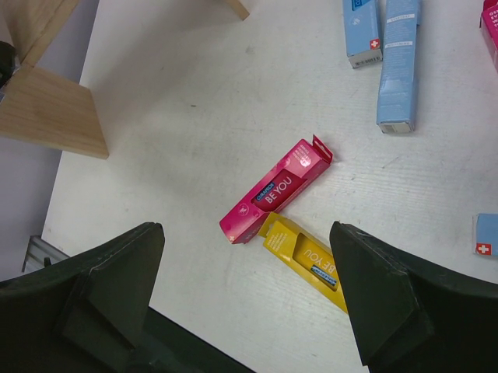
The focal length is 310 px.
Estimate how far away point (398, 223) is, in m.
0.33
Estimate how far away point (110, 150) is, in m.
0.63
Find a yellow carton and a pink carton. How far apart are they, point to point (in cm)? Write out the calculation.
Yellow carton: at (298, 249), depth ≈ 36.2 cm
Pink carton: at (306, 159), depth ≈ 36.4 cm
Gap in the image plane ≈ 10.6 cm
Depth gap = 36.4 − 36.2 = 0.2 cm
Distance = √(gap in the image plane² + depth gap²) = √(10.6² + 0.2²) = 10.6 cm
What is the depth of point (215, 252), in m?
0.46
